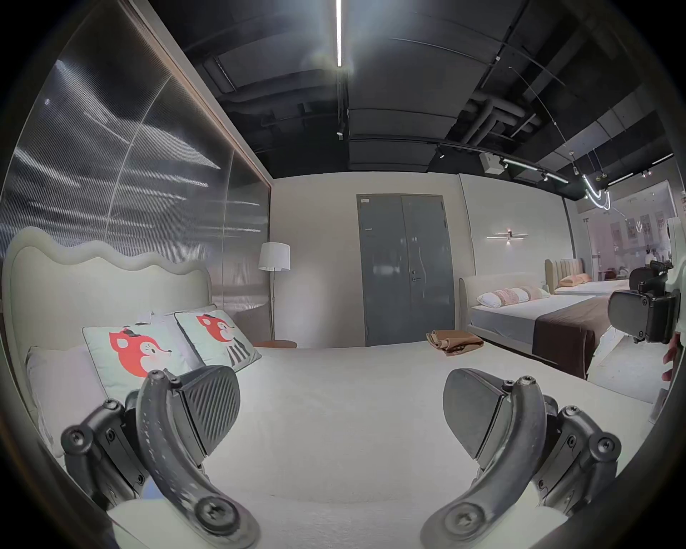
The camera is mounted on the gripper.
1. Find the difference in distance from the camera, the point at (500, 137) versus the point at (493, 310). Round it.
59 centimetres
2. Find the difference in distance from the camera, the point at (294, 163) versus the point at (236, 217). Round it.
108 centimetres
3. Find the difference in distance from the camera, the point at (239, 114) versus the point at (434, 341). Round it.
111 centimetres
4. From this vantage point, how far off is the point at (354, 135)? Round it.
222 centimetres
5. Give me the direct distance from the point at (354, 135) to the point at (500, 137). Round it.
331 centimetres
